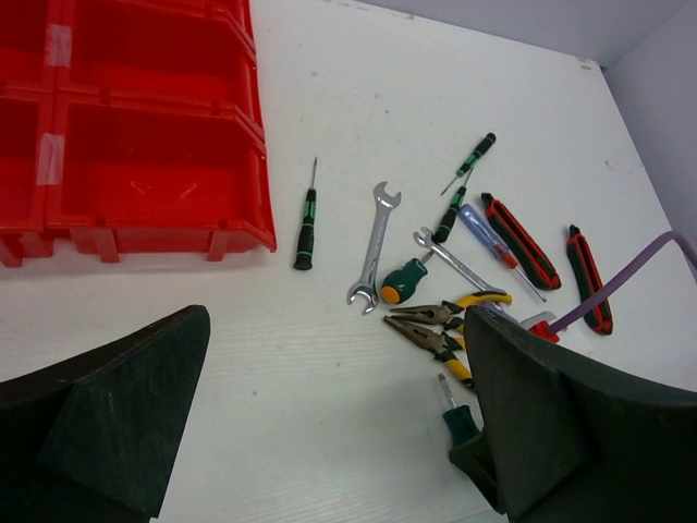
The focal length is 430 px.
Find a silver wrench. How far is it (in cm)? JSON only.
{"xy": [386, 202], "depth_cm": 51.1}
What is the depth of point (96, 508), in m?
0.087
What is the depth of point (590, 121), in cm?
74.9
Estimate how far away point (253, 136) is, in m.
0.413
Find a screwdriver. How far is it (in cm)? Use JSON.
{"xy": [468, 215], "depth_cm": 54.7}
